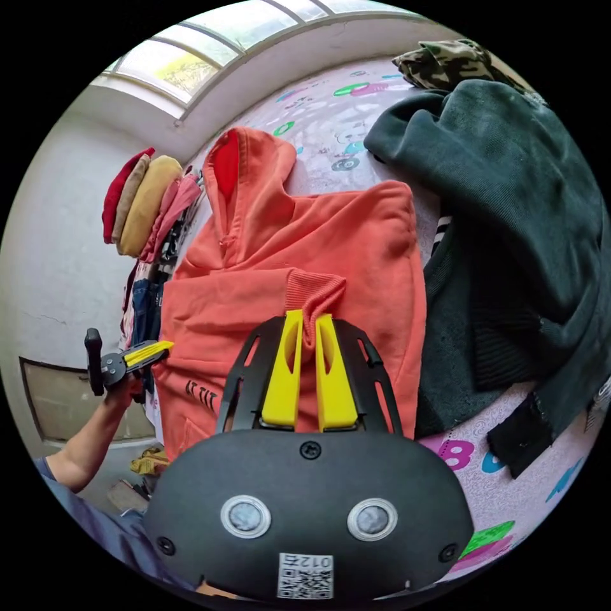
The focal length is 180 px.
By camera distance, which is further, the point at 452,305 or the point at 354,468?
the point at 452,305

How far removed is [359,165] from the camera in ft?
0.815

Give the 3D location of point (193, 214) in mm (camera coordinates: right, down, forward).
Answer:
(-489, -414, 606)

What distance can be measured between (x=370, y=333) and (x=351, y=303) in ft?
0.112

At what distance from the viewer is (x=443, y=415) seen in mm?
135

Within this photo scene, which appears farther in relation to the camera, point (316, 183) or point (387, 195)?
point (316, 183)

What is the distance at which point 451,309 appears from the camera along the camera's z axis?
0.500ft

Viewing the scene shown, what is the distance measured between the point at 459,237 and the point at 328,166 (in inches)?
11.05

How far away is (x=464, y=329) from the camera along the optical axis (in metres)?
0.142

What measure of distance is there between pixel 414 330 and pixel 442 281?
6.8 cm

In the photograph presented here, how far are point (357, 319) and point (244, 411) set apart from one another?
0.433 feet

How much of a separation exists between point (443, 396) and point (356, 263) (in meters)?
0.168

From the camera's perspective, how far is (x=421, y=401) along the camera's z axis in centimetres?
15.2

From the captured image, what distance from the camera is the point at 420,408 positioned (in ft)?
0.491

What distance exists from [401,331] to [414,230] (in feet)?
0.348

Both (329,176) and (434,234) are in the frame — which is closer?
(434,234)

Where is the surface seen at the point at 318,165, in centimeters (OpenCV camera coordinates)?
(2.3, -30.2, 29.8)

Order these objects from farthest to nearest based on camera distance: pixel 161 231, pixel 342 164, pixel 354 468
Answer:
pixel 161 231 → pixel 342 164 → pixel 354 468

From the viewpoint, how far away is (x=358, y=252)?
17.4cm

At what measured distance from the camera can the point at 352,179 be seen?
0.251 m

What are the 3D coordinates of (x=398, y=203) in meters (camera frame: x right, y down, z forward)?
(0.091, -0.107, 0.144)

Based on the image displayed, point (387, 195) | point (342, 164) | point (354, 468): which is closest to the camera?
point (354, 468)

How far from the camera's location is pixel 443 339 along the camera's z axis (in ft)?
0.502
